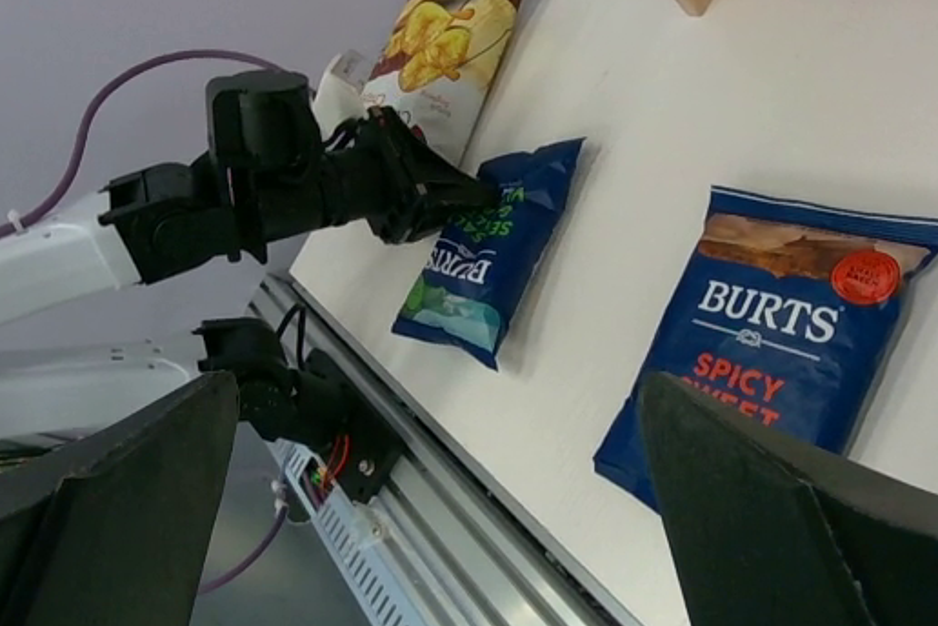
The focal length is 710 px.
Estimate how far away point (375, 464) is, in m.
0.600
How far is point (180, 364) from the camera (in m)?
0.553
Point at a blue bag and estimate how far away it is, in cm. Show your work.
Location: (782, 313)
Edge pixels: (667, 306), (867, 394)
Size in the image = √((867 − 667)² + (394 − 306)²) = 219 px
True size ≈ 12.1 cm
Depth = focal length × true size / size in the image = 710 × 12.1 / 219 = 39.2 cm
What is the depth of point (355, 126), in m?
0.583
